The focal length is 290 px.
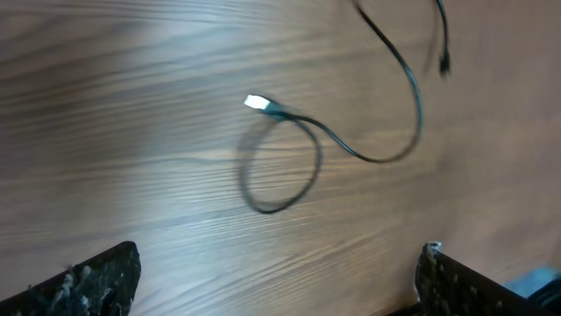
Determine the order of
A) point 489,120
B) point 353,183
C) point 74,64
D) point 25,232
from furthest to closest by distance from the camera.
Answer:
point 489,120 > point 353,183 > point 25,232 > point 74,64

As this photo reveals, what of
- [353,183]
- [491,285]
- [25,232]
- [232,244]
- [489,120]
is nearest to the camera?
[491,285]

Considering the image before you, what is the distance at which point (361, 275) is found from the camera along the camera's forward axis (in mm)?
468

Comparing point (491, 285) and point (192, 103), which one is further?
point (192, 103)

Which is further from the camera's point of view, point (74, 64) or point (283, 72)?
point (283, 72)

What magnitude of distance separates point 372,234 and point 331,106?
0.226m

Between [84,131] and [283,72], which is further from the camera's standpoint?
[283,72]

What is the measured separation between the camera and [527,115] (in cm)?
50.5

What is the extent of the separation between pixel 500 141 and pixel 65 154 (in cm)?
63.2

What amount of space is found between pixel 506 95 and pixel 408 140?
0.687 ft

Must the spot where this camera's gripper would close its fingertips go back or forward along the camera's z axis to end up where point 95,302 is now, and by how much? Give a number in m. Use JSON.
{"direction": "back", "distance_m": 0.021}

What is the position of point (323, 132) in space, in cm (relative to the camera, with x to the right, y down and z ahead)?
(5.0, -3.1, 34.6)

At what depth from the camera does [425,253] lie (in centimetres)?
9.2

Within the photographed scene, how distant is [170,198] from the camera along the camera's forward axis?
298 mm

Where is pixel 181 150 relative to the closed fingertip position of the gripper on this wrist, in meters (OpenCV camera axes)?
(-0.100, -0.042, 0.191)

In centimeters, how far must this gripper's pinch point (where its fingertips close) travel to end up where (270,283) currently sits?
33.0

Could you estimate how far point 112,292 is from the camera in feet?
0.266

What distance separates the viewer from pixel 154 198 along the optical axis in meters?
0.291

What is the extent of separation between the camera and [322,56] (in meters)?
0.313

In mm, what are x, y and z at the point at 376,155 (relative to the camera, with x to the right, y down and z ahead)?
(131, -4, 393)

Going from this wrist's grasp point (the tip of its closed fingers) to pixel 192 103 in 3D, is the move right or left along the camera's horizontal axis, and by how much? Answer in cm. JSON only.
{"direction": "left", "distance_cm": 8.5}

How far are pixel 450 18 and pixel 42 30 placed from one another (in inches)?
17.26

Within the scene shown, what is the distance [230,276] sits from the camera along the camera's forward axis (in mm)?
362

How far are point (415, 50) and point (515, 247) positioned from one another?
0.594 m

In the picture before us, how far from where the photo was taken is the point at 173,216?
30.5 cm

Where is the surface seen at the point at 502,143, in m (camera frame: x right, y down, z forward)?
(0.395, -0.027, 0.503)

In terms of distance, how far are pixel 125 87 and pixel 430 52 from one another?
364 mm
